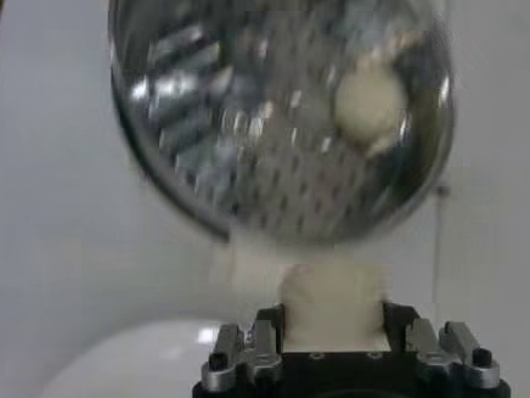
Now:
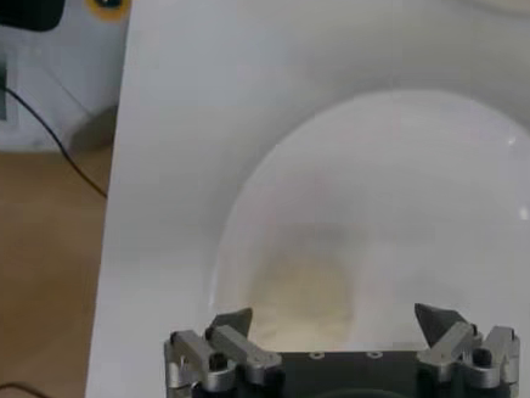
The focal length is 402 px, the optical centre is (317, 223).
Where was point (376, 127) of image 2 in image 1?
[139, 346]
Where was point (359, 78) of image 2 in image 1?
[132, 306]
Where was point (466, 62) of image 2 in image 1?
[216, 285]
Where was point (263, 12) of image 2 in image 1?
[54, 266]
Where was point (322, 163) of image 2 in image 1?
[97, 377]
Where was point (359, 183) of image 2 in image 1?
[129, 386]
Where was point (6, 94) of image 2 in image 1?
out of view
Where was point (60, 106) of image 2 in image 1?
out of view
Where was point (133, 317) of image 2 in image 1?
out of view
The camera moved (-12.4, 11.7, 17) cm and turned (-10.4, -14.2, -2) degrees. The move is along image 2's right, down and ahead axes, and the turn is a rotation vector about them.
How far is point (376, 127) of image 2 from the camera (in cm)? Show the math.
Same point in image 1: (139, 346)
Lens distortion: small
With the camera's turn undone = (139, 346) rotated by (10.4, 14.2, 2) degrees = (250, 260)
Parallax in y = 260 - 127 = 133 px
Pixels from centre = 260 - 223 = 37 px
Depth = (focal length × move down - pixels from centre × move ahead) / parallax = (402 × 11.7 - 37 × 17) / 133 = (4703.4 - 629) / 133 = 4074.4 / 133 = 30.6 cm
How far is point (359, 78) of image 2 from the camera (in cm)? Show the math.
Same point in image 1: (132, 306)
Lens distortion: small
With the camera's turn undone = (132, 306) rotated by (10.4, 14.2, 2) degrees = (244, 224)
Parallax in y = 224 - 78 = 146 px
Pixels from centre = 224 - 223 = 1 px
Depth = (focal length × move down - pixels from centre × move ahead) / parallax = (402 × 11.7 - 1 × 17) / 146 = (4703.4 - 17) / 146 = 4686.4 / 146 = 32.1 cm
